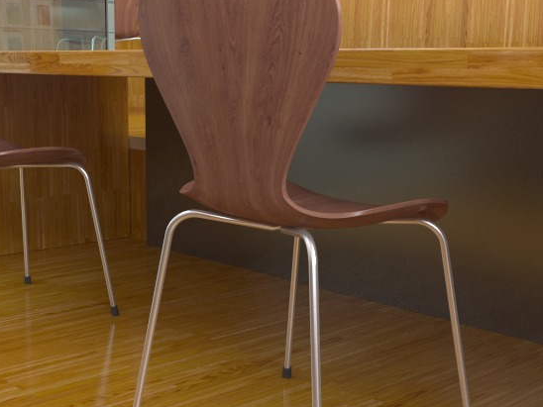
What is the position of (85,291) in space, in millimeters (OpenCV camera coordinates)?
(-484, 230, 2267)

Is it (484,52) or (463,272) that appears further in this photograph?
(463,272)

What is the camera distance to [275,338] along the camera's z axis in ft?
6.26

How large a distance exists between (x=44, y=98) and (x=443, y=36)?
1.22 m

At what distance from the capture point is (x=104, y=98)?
2876 mm

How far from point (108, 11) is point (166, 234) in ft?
6.12

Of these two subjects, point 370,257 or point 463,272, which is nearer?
point 463,272

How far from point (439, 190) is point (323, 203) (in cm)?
73

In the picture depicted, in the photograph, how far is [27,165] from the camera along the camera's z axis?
2.05 meters

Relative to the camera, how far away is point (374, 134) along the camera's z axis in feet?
7.16

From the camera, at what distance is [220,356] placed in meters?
1.77

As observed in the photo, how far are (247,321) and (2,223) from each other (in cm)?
102

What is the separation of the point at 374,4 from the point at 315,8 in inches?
56.5

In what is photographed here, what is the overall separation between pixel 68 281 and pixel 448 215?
103 cm

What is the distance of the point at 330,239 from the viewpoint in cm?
231

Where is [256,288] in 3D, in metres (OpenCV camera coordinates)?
(-0.04, 0.23, 2.34)

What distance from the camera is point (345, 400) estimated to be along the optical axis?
1.55 meters

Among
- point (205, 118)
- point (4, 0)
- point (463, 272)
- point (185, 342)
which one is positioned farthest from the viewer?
point (4, 0)

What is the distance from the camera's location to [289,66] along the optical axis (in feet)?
3.62

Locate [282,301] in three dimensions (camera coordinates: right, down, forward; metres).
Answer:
(0.03, 0.25, 2.21)

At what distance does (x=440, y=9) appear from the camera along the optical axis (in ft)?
7.53

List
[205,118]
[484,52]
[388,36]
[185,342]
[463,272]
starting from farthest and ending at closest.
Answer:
1. [388,36]
2. [463,272]
3. [185,342]
4. [205,118]
5. [484,52]

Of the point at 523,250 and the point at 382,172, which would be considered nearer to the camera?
the point at 523,250
